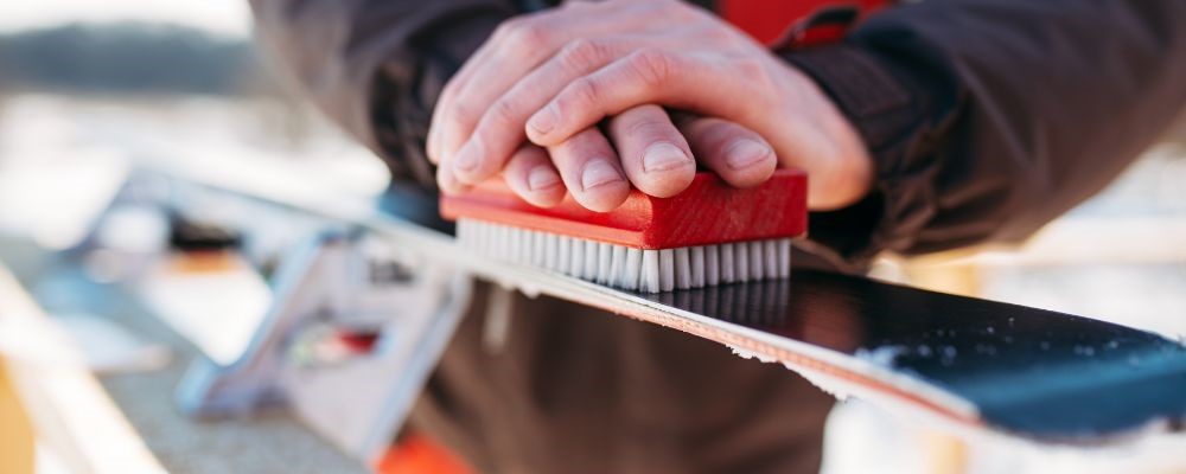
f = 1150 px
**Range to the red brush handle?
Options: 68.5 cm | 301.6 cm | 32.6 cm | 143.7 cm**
32.6 cm

